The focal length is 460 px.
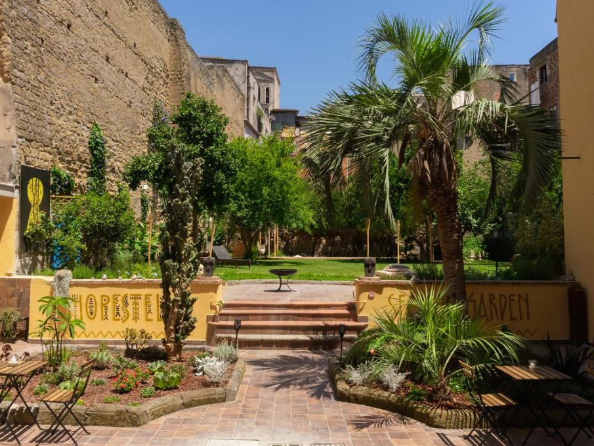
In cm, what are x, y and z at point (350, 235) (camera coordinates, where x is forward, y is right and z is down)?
(3211, 372, 87)

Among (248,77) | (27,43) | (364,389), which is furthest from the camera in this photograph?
(248,77)

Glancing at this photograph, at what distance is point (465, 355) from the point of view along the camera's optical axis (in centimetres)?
640

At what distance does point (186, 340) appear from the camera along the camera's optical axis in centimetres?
901

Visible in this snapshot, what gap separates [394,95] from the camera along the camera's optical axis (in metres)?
7.30

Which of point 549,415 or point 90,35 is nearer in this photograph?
point 549,415

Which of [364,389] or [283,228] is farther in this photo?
[283,228]

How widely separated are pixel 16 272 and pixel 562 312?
472 inches

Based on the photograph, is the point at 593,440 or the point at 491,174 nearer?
the point at 593,440

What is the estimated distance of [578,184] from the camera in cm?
973

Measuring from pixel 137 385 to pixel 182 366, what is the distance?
84 cm

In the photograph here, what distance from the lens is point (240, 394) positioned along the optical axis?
21.0ft

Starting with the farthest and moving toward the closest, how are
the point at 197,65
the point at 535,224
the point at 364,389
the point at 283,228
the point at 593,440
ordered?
the point at 283,228
the point at 197,65
the point at 535,224
the point at 364,389
the point at 593,440

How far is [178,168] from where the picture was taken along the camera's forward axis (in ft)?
24.6

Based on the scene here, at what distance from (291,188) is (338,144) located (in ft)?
47.6

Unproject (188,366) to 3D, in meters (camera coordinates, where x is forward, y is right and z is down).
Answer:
(7.15, -1.70, 2.25)

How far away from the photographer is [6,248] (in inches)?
408

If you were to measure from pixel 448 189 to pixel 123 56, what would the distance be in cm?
1530

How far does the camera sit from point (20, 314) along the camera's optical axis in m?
9.46

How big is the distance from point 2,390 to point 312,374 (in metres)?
4.27

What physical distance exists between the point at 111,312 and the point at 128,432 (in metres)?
4.39

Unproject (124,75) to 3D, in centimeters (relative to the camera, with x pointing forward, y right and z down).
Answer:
(1794, -682, -581)

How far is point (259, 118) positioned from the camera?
4355 centimetres
